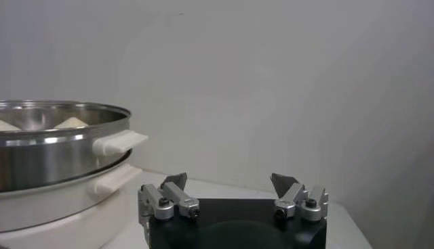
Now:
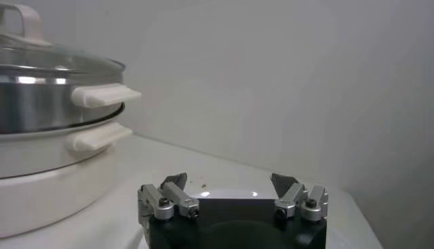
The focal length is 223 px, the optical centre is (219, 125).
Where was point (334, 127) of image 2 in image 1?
[320, 146]
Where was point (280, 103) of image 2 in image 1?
[269, 129]
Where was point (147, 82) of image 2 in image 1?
[146, 120]
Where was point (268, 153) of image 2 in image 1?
[264, 176]
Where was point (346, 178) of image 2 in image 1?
[338, 192]
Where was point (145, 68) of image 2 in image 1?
[144, 108]
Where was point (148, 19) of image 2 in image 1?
[144, 65]
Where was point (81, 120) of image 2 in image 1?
[98, 166]
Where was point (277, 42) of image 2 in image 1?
[261, 77]
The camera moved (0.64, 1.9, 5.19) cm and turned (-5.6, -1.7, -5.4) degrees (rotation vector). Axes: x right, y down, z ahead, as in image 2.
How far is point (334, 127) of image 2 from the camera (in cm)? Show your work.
In image 1: (320, 146)
Lens distortion: small
Corrected for the turn = (320, 146) rotated by (5.6, 1.7, 5.4) degrees = (326, 134)
Shift in x = 326 − 334 = -8 px, too small to triangulate
Depth by eye ≈ 52.0 cm
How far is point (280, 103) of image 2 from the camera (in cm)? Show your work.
In image 1: (269, 129)
Lens distortion: small
Corrected for the turn = (269, 129) rotated by (5.6, 1.7, 5.4) degrees = (277, 112)
Shift in y = 112 − 103 = 9 px, too small to triangulate
Depth by eye ≈ 53.8 cm
